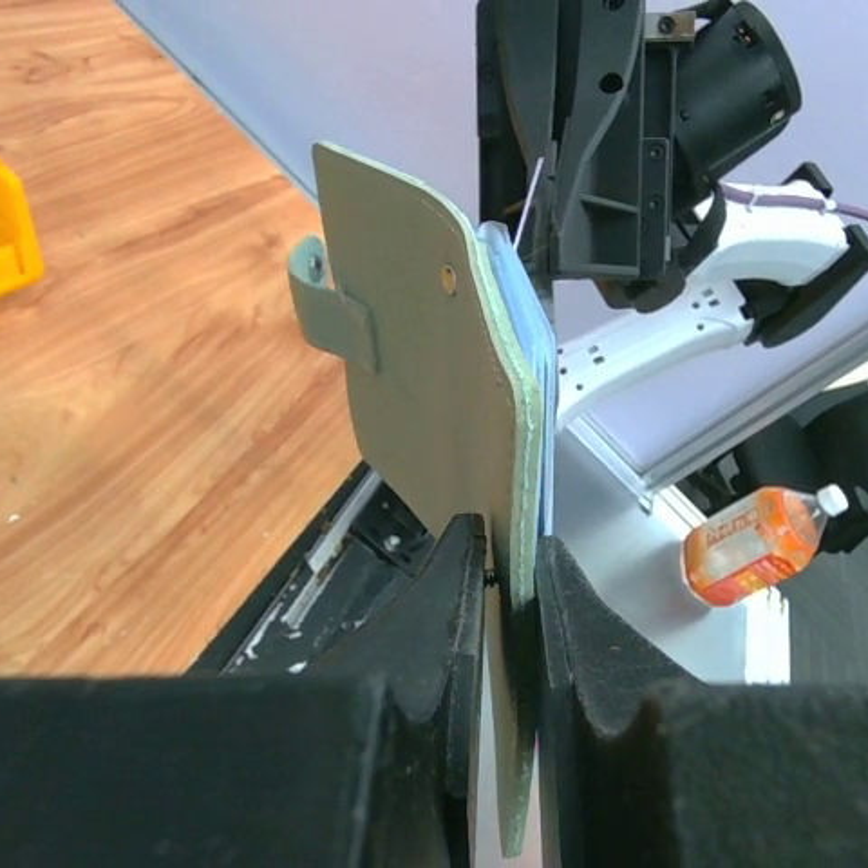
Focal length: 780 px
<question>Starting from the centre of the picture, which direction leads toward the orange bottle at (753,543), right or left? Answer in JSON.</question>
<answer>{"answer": "right"}</answer>
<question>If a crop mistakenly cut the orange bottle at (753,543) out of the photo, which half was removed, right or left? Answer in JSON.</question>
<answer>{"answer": "right"}</answer>
